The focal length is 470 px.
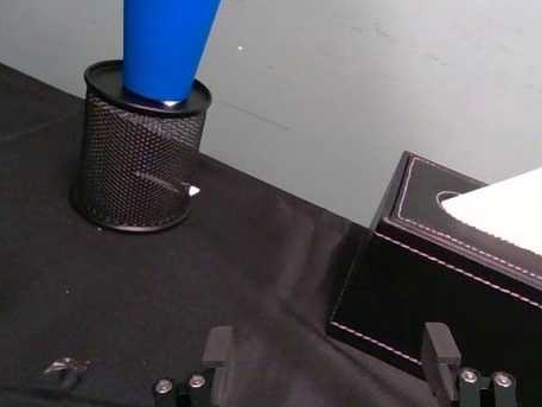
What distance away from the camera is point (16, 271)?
0.28 meters

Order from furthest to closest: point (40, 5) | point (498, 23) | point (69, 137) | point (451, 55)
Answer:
1. point (40, 5)
2. point (451, 55)
3. point (498, 23)
4. point (69, 137)

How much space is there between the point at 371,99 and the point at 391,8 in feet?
0.40

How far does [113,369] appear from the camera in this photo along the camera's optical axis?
0.24 meters

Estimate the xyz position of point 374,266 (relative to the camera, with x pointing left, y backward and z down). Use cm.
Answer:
(-6.1, -27.4, 3.7)

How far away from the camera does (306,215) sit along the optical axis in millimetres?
429

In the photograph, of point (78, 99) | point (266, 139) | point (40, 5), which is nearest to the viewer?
point (78, 99)

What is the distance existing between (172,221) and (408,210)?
0.573ft

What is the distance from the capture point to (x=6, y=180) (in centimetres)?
35.0

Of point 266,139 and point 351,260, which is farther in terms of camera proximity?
point 266,139

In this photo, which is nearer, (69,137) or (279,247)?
(279,247)

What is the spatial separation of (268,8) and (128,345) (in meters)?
0.54

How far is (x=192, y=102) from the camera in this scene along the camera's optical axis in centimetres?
32.1

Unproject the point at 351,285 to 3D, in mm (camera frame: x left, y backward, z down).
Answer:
(-50, -285, 50)

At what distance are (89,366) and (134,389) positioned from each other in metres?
0.03

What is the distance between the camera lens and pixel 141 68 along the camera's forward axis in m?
0.29

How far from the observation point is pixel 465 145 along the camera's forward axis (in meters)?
0.63

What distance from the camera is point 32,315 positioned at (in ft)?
0.85

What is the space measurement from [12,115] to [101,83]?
18.0 centimetres

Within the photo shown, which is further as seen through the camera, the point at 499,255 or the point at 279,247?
the point at 279,247

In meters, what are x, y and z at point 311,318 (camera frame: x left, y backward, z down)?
(-0.027, -0.316, 0.077)

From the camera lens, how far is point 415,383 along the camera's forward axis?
0.29 m

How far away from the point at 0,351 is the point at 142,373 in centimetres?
6.9
